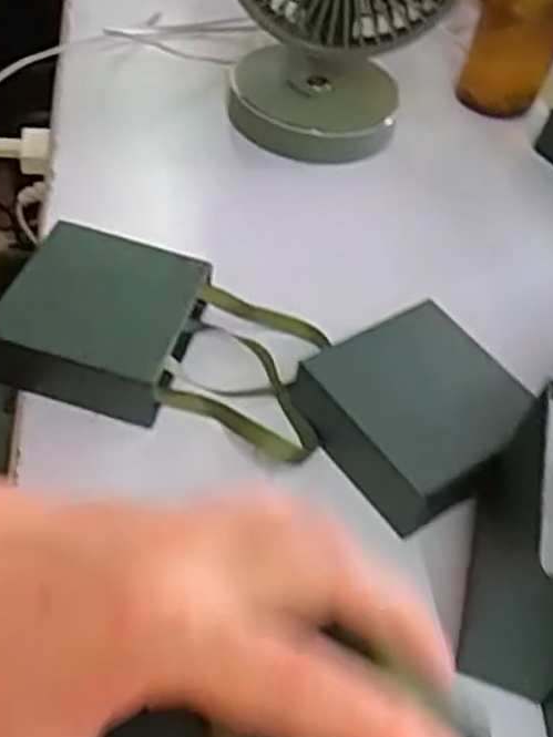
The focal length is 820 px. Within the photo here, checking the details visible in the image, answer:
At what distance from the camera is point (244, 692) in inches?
8.01

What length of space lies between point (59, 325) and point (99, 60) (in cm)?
31.1

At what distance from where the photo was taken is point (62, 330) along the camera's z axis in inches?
15.15

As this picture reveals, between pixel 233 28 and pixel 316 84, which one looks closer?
pixel 316 84

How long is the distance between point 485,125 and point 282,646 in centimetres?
55.1

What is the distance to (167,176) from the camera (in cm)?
55.2

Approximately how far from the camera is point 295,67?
58.6cm

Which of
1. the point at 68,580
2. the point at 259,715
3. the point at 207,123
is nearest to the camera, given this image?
the point at 259,715

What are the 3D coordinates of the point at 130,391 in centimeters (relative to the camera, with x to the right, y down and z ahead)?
(-7.0, 1.0, 38.9)

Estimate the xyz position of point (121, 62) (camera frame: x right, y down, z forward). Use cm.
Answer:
(-12.0, -23.7, 61.5)

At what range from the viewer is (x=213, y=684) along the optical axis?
0.675 ft

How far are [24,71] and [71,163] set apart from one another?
5.10 inches

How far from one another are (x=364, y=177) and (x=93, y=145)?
0.634 feet

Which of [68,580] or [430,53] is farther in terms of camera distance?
[430,53]

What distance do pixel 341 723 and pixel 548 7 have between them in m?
0.590

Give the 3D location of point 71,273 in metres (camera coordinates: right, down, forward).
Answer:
(-0.105, -0.049, 0.414)

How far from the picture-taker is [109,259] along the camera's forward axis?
0.425 meters

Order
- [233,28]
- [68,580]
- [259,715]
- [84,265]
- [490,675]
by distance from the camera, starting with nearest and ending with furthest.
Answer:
[259,715], [68,580], [490,675], [84,265], [233,28]

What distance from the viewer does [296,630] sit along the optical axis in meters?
0.209

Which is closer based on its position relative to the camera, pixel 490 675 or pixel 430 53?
pixel 490 675

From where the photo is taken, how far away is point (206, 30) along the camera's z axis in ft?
2.198

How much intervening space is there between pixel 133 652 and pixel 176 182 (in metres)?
0.398

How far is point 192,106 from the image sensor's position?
23.97 inches
